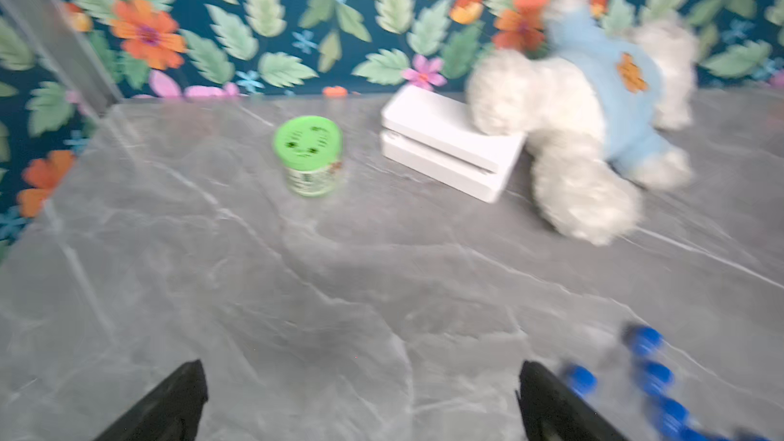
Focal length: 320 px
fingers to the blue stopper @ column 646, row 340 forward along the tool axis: 11.1 cm.
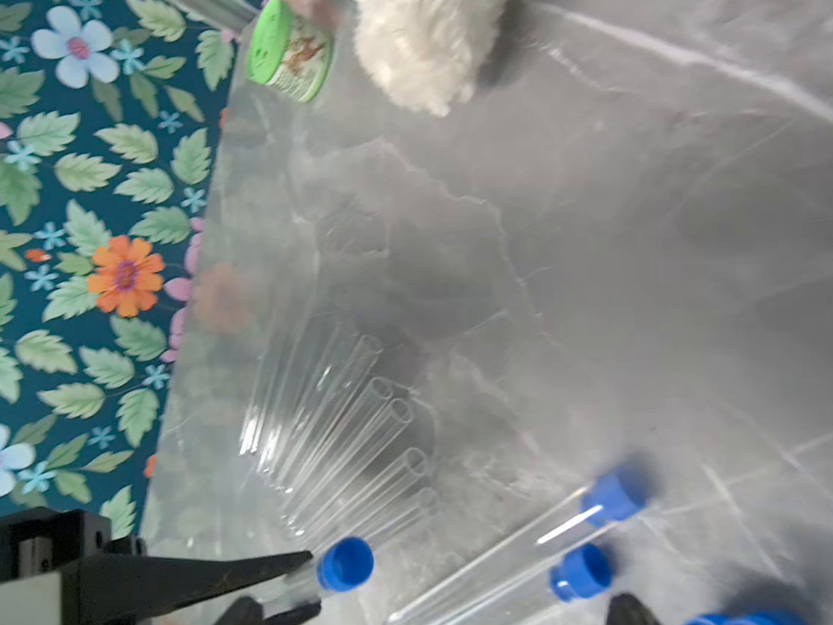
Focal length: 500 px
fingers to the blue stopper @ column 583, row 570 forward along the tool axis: 6.1 cm.
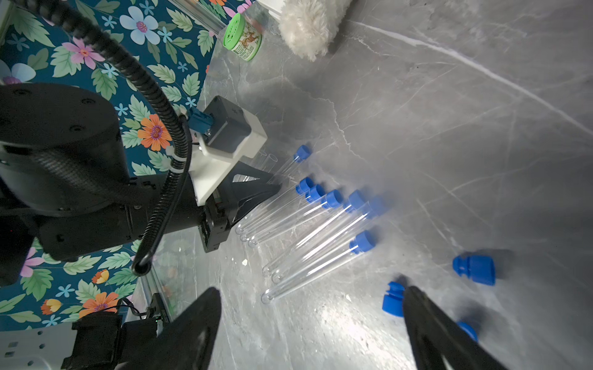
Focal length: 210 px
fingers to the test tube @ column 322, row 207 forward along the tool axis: 13.0 cm.
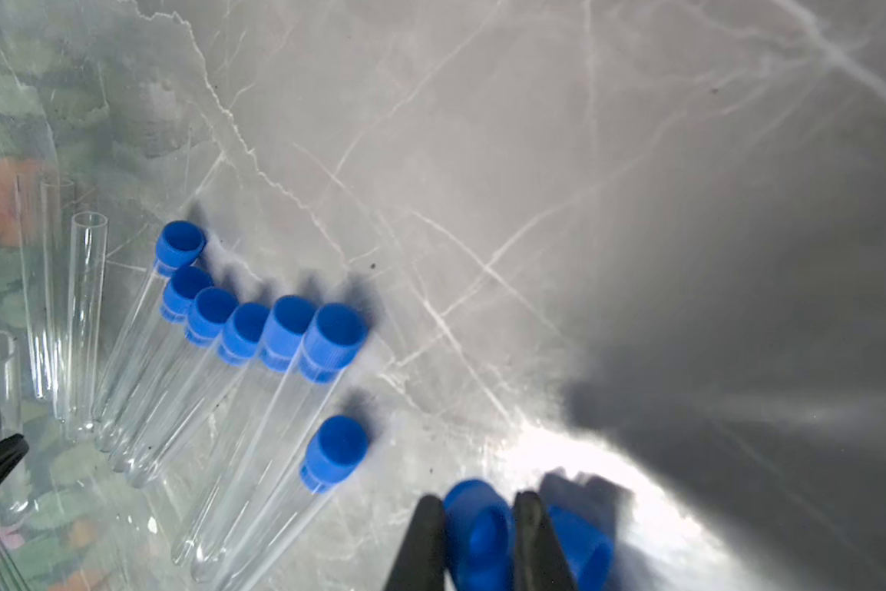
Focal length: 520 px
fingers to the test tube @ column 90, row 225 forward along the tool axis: 19.5 cm.
